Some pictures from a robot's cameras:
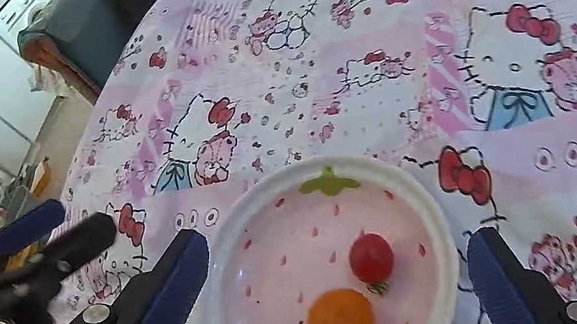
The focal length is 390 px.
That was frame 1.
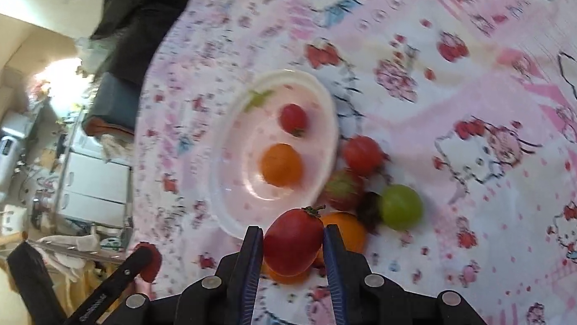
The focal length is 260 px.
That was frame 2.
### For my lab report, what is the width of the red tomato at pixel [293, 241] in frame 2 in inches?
1.1 inches

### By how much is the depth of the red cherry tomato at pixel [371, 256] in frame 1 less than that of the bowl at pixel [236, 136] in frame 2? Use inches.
3.9 inches

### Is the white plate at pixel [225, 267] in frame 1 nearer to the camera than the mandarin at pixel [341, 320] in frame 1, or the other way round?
the mandarin

